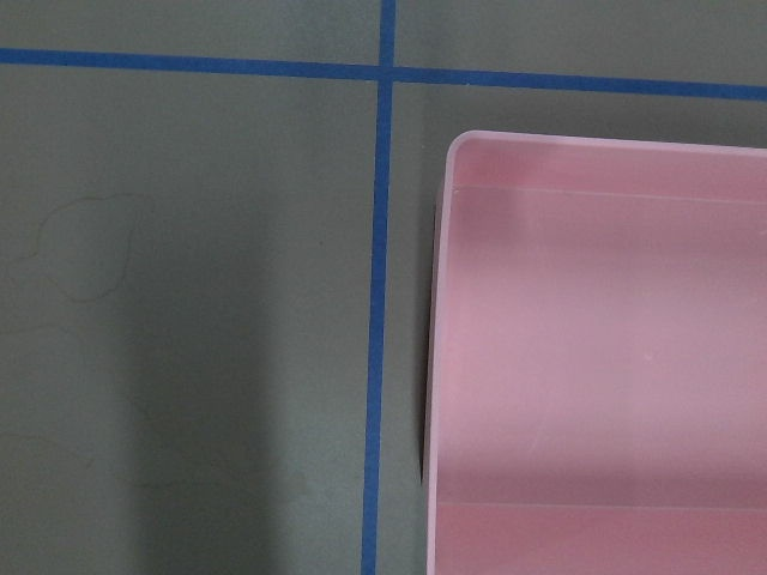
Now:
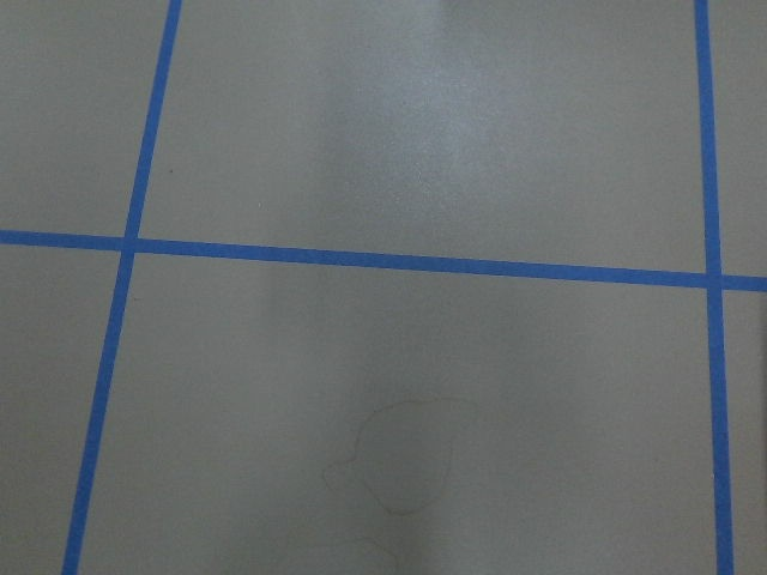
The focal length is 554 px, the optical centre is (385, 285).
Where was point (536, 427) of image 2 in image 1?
[211, 217]
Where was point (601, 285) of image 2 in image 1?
[277, 79]
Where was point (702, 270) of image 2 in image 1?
[376, 62]
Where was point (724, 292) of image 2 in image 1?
[394, 84]
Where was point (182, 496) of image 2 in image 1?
out of view
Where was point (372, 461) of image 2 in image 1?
[54, 255]
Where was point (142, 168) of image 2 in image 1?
out of view
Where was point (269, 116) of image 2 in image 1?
out of view
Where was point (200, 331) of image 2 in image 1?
out of view
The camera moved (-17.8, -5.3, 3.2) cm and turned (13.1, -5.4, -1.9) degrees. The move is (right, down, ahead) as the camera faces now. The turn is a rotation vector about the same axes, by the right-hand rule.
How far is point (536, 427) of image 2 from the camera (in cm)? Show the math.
Match in image 1: (211, 217)
Lens distortion: small
Without the rotation = (211, 217) rotated by (-13.1, 5.4, 1.9) degrees = (268, 340)
Disparity in x = 268 - 536 = -268 px
Pixels from centre = 268 - 385 = -117 px
Depth = (focal length · move right - pixels from centre · move ahead) / disparity = (554 · (-17.8) - (-117) · 3.2) / (-268) = (-9861.2 - (-374.4)) / (-268) = -9486.8 / (-268) = 35.4 cm
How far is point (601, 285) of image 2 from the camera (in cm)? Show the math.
Match in image 1: (277, 79)
Lens distortion: small
Without the rotation = (277, 79) rotated by (-13.1, 5.4, 1.9) degrees = (339, 213)
Disparity in x = 339 - 601 = -262 px
Pixels from centre = 339 - 385 = -46 px
Depth = (focal length · move right - pixels from centre · move ahead) / disparity = (554 · (-17.8) - (-46) · 3.2) / (-262) = (-9861.2 - (-147.2)) / (-262) = -9714 / (-262) = 37.1 cm
